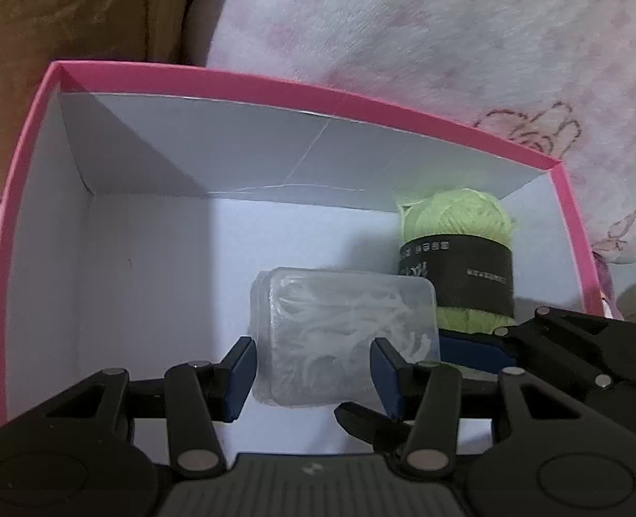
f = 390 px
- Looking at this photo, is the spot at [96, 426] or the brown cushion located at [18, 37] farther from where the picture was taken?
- The brown cushion located at [18, 37].
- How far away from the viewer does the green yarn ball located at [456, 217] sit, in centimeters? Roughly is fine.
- 22 centimeters.
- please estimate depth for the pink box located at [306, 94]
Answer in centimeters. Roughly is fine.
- 15 centimeters.
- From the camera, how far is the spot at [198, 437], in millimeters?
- 66 millimeters.
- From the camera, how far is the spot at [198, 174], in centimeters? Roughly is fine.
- 20 centimeters.
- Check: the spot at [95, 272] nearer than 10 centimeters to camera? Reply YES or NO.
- NO.
